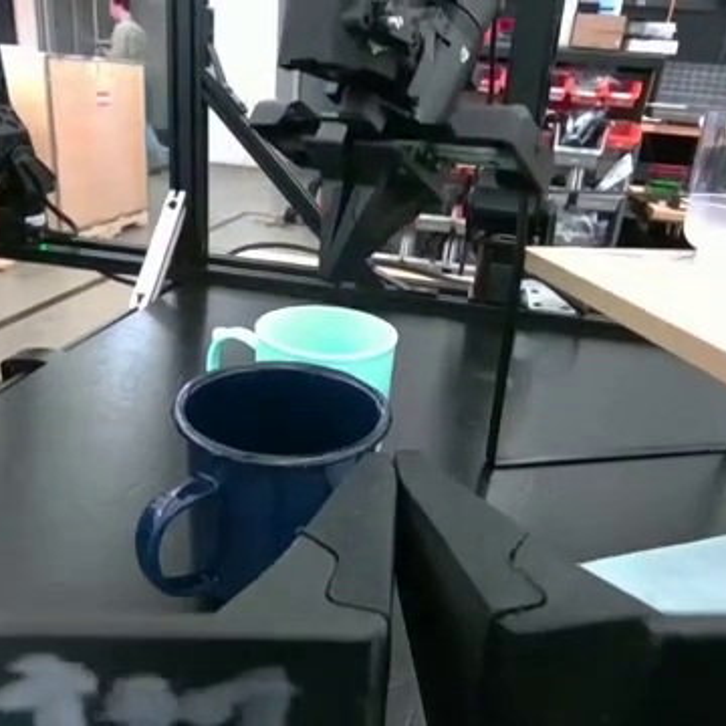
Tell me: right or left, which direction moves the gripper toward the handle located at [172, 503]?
left
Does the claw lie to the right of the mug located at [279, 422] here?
yes
